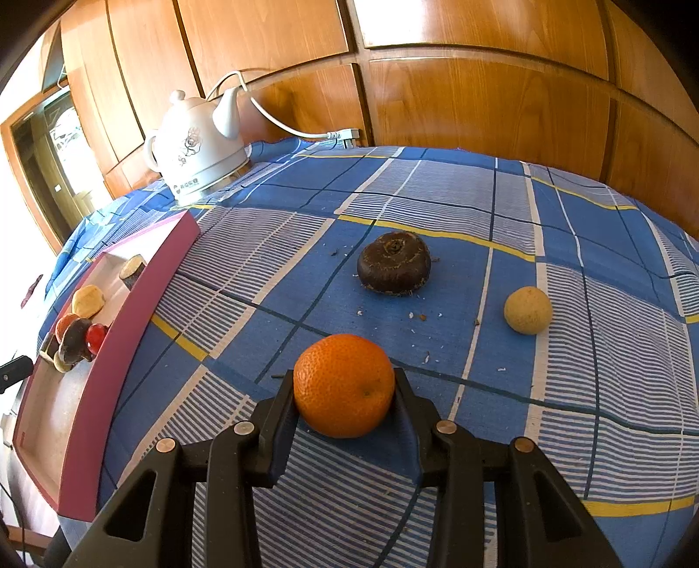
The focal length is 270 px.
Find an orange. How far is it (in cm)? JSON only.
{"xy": [343, 375], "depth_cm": 9.2}
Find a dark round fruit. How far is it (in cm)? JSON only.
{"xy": [394, 265], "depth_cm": 14.5}
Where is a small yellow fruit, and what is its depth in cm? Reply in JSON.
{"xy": [527, 306], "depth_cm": 11.4}
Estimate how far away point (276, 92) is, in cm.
36.2
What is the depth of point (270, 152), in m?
0.445
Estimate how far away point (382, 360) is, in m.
0.099
